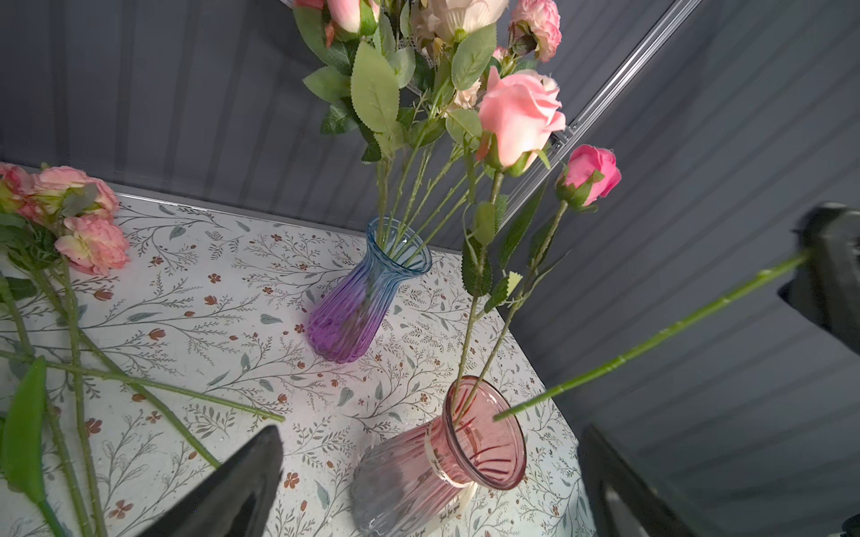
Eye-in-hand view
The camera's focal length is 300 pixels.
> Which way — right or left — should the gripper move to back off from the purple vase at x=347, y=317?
right
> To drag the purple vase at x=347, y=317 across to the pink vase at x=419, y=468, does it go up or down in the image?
down
